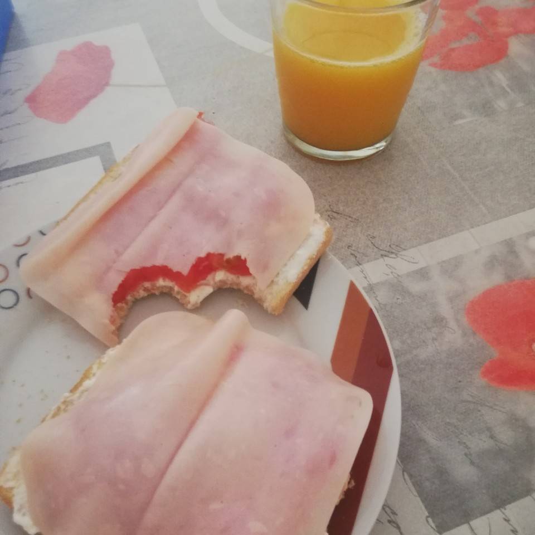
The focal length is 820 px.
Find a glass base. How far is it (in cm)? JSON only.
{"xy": [335, 153], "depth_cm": 39.8}
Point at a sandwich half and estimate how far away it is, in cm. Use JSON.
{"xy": [181, 228], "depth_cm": 32.6}
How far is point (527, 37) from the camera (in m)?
0.460
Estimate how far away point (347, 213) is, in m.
0.385
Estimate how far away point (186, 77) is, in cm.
44.5
